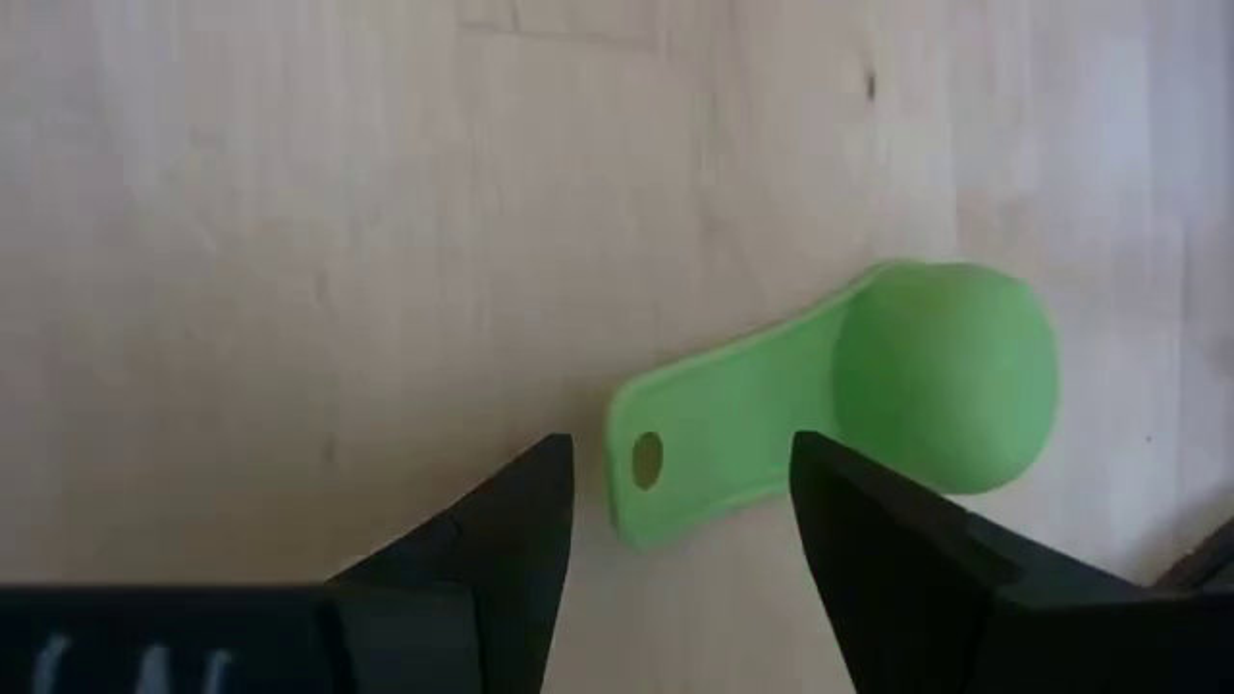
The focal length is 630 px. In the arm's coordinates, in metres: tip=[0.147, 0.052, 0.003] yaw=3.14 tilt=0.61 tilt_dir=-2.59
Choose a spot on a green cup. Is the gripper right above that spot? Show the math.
Green cup: pixel (945, 376)
Where the gripper would land: (647, 448)
Gap right in the picture ≈ 0.059 m
Gap up in the picture ≈ 0.013 m
Picture right, in the arm's axes = (cos(yaw), sin(yaw)) = (cos(3.14), sin(3.14)) = (-1.000, 0.002)
Picture up, in the arm's axes = (-sin(yaw), cos(yaw)) = (-0.002, -1.000)
Move = gap right · picture right + gap up · picture up = 0.059 · (-1.000, 0.002) + 0.013 · (-0.002, -1.000) = (-0.059, -0.013) m
New position = tip + move = (0.147, 0.052) + (-0.059, -0.013) = (0.088, 0.039) m
Distance to move = √((-0.059)² + (-0.013)²) = 0.060 m
Lined up (within 0.02 m)? 0.060 ≥ 0.02, so no
